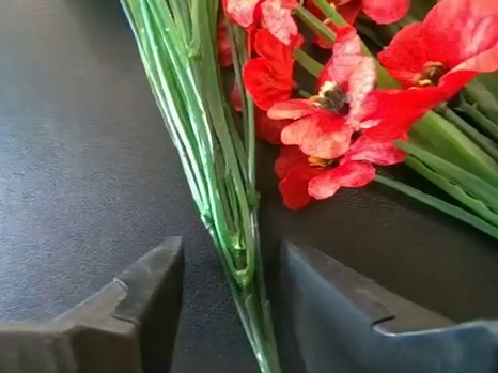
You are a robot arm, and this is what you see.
If the image were rotated 180 degrees, which side of the petal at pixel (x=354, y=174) would the red flower at pixel (x=268, y=68) be on, left or right?
right
Which half of the picture would contain the petal, right or left, after a flip that keeps the left and right edges where they are?
right
Would turning the camera right reduce the error in centring the red bloom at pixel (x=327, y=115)?
yes
In a NumPy image array indexed as img[row, col] with row 0 at the top, is the row index of the red bloom smaller than that of the petal?
yes
Turn the image a quarter turn counterclockwise. Which of the red bloom or the petal would then be further left?
the red bloom
